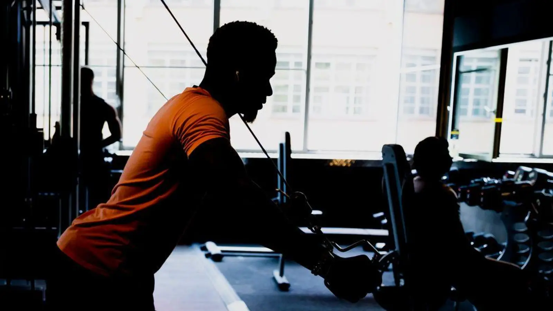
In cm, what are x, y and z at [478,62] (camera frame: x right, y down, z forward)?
(185, -85, 507)

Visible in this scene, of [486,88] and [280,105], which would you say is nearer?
[486,88]

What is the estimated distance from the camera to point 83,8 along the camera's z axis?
2.96 m

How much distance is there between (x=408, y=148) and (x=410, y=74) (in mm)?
779

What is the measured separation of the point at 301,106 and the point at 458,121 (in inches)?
65.4

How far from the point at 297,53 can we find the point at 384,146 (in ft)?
11.3

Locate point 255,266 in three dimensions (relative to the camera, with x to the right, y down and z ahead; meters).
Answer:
(-0.18, 0.95, 4.71)

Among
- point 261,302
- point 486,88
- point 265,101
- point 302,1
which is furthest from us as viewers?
point 302,1

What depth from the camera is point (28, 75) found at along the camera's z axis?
3090 mm

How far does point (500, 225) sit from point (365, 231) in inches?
45.1

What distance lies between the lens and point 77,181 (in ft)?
9.48

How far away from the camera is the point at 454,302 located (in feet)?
12.4

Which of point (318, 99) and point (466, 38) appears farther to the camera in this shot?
point (318, 99)

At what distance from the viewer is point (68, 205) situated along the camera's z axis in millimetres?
2928

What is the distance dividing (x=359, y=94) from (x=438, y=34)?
3.56 ft

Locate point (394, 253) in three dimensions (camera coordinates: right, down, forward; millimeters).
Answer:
(566, 470, 2660)

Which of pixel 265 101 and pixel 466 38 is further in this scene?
pixel 466 38

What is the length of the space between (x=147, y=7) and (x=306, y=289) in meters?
3.35

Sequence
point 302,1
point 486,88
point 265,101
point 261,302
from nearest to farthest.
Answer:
point 265,101, point 261,302, point 486,88, point 302,1

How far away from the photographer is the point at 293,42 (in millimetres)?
5973

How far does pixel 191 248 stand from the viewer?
525 cm

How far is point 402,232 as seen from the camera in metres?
2.69

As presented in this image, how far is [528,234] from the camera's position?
13.0 ft
